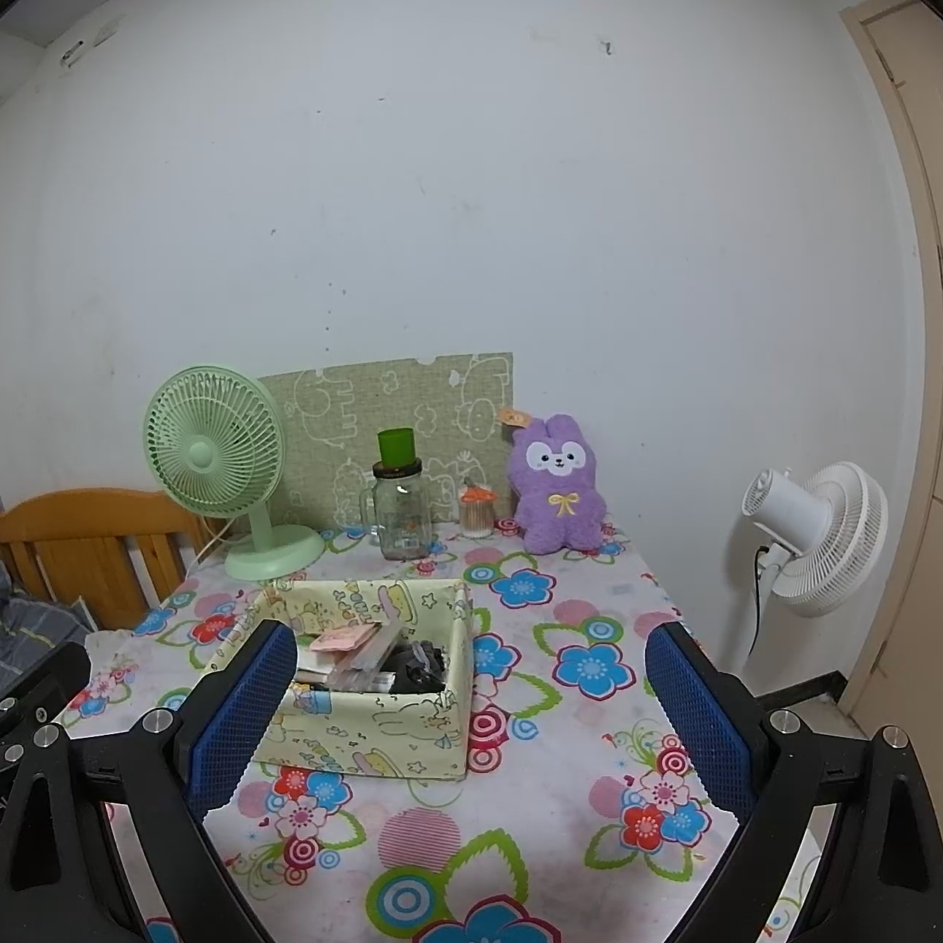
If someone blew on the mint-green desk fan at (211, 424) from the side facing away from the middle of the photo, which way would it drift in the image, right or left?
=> right
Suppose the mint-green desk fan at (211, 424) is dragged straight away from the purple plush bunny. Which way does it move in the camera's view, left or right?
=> left
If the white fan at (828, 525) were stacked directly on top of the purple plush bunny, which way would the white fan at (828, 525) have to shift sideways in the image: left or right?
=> left
